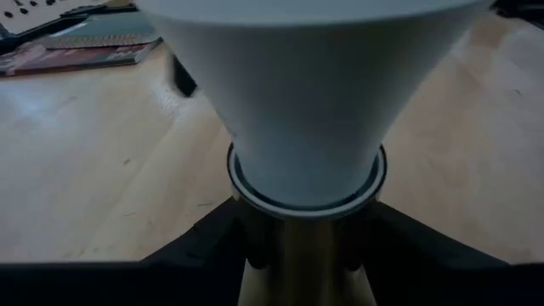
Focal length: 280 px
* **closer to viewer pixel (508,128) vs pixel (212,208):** pixel (212,208)
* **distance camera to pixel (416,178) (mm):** 162
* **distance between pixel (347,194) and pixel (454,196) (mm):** 116
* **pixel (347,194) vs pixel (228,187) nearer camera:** pixel (347,194)
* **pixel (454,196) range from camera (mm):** 151
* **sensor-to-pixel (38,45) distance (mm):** 409
